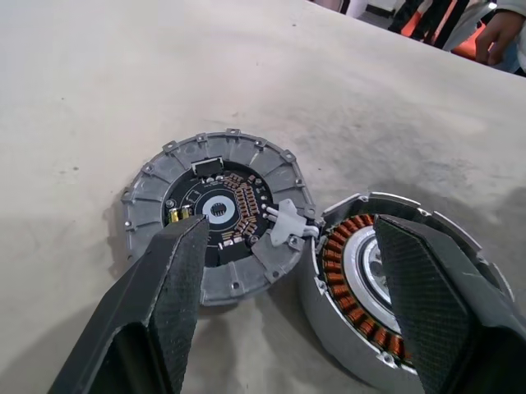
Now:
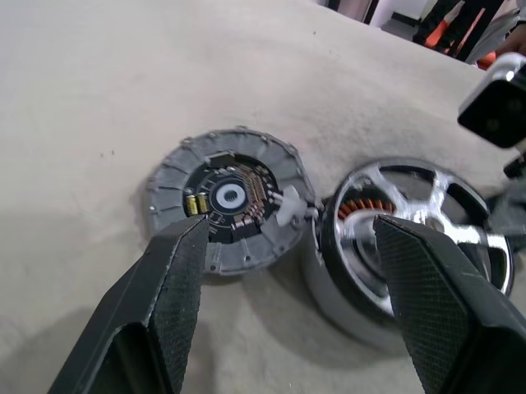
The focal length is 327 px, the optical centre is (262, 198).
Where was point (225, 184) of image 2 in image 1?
[213, 195]
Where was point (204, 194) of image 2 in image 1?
[188, 208]
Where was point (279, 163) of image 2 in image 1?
[275, 172]
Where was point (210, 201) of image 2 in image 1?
[196, 216]
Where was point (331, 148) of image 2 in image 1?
[322, 147]
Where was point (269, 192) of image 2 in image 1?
[262, 205]
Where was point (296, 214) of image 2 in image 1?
[293, 232]
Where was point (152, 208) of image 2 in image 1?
[127, 223]
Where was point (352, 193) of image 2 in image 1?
[357, 205]
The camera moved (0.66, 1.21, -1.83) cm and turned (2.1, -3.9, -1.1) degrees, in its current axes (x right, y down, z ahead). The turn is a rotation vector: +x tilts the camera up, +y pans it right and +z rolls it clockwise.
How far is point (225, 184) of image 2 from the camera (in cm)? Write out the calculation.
Same point in image 1: (213, 195)
Lens distortion: small
With the camera's turn undone = (213, 195) rotated by (-2.1, 3.9, 1.1) degrees = (236, 206)
Parallax in y = 206 - 184 = 22 px
Pixels from centre = 206 - 198 = 8 px
Depth = (focal length * move down - pixels from centre * move ahead) / parallax = (327 * 1.21 - 8 * (-1.83)) / 22 = (395.67 - (-14.64)) / 22 = 410.31 / 22 = 18.7 cm
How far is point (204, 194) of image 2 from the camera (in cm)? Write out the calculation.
Same point in image 1: (188, 208)
Lens distortion: small
With the camera's turn undone = (188, 208) rotated by (-2.1, 3.9, 1.1) degrees = (211, 219)
Parallax in y = 219 - 194 = 25 px
Pixels from centre = 219 - 198 = 21 px
Depth = (focal length * move down - pixels from centre * move ahead) / parallax = (327 * 1.21 - 21 * (-1.83)) / 25 = (395.67 - (-38.43)) / 25 = 434.1 / 25 = 17.4 cm
